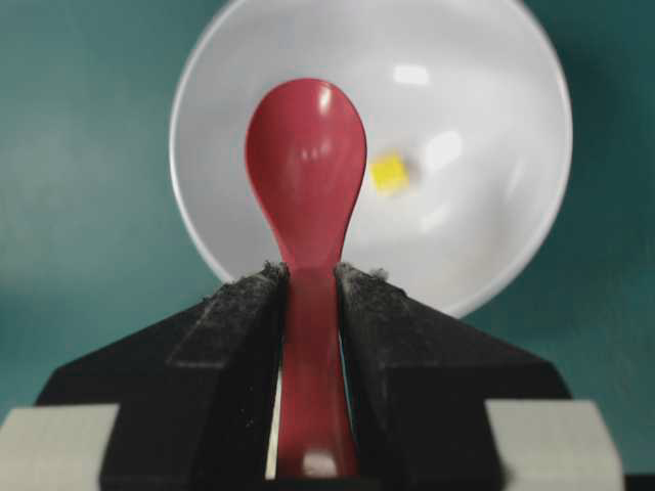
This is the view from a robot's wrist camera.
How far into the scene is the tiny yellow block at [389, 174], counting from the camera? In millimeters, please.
287 millimeters from the camera.
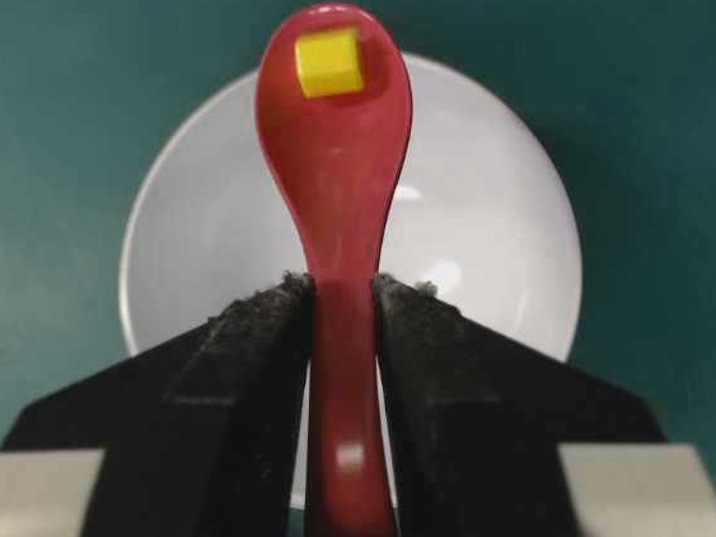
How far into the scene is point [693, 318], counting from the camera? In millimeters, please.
310 millimeters from the camera.
